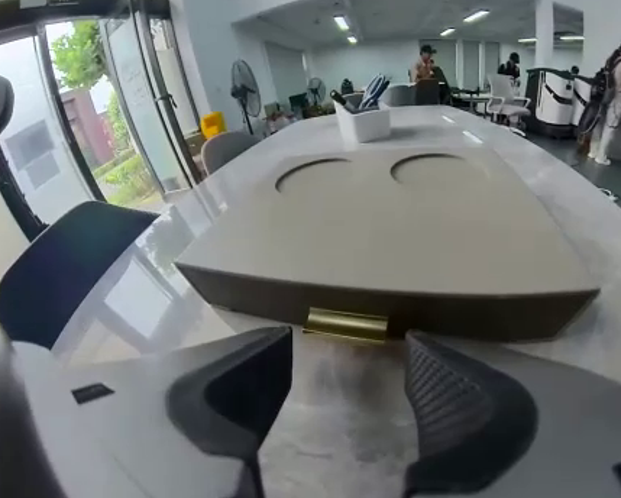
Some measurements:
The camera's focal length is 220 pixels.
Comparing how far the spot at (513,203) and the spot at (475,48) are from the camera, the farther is the spot at (475,48).
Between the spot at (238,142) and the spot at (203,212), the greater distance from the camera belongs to the spot at (238,142).
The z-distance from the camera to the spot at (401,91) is 1.77 metres.
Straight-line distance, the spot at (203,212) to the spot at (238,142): 0.43 metres.
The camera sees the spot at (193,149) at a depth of 2.28 metres.
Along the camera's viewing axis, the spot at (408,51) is 3.78 metres out.
